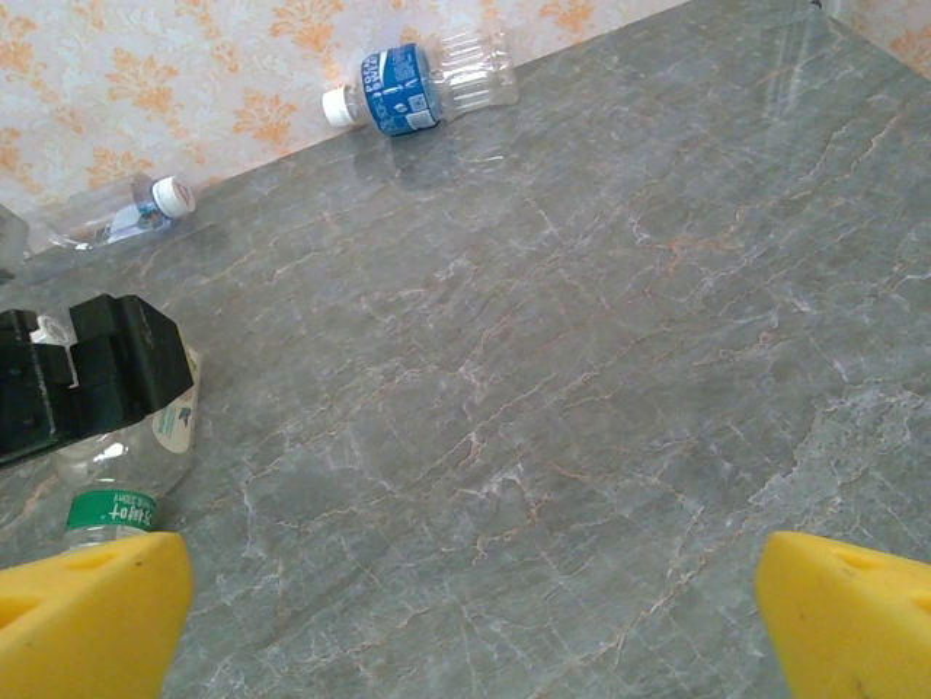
To move the white cap seen at (x=176, y=203) closer to the middle of the picture, which way would it have to go, left or right? Answer: right
If this photo were flipped horizontally, which side would the white cap seen at (x=176, y=203) be on, right or left? Answer: right
